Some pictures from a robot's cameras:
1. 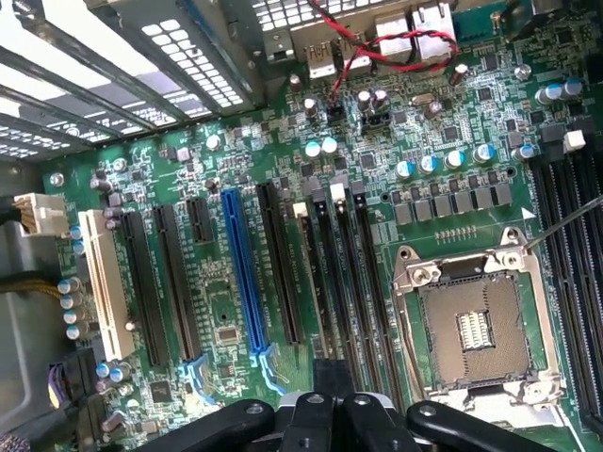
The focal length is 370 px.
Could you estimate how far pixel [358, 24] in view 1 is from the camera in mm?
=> From where the picture was taken, pixel [358, 24] in view 1 is about 176 mm away.
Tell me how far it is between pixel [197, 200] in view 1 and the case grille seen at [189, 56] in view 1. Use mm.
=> The real-world distance between pixel [197, 200] in view 1 and the case grille seen at [189, 56] in view 1 is approximately 83 mm.
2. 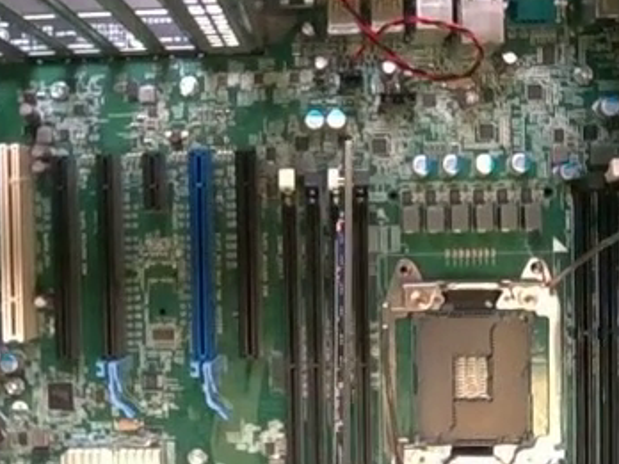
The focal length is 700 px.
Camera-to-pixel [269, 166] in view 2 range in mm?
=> Pixel [269, 166] in view 2 appears at a camera distance of 309 mm.
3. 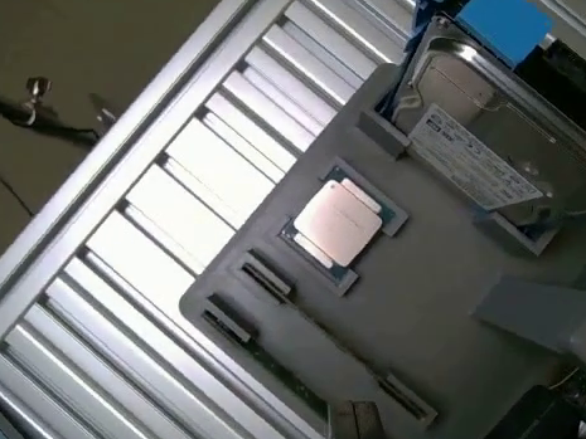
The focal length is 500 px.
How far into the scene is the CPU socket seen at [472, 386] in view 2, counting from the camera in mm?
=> The estimated depth of the CPU socket seen at [472, 386] in view 2 from the camera is 305 mm.
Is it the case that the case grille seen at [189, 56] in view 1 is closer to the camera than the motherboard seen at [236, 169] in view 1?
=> yes
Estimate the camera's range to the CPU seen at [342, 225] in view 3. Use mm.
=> Judging by eye, the CPU seen at [342, 225] in view 3 is 295 mm from the camera.
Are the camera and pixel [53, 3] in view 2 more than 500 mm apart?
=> no
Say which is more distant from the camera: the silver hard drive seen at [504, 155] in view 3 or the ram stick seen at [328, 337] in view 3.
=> Checking the silver hard drive seen at [504, 155] in view 3 against the ram stick seen at [328, 337] in view 3, the farther from the camera turns out to be the ram stick.
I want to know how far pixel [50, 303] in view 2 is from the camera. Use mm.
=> Measured from the camera, pixel [50, 303] in view 2 is 307 mm away.
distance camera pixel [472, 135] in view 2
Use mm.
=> The camera sees pixel [472, 135] in view 2 at a depth of 306 mm.
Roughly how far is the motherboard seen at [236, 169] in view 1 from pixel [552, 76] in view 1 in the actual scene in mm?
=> The straight-line distance between the motherboard seen at [236, 169] in view 1 and pixel [552, 76] in view 1 is 176 mm.
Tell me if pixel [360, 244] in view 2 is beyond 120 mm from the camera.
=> yes
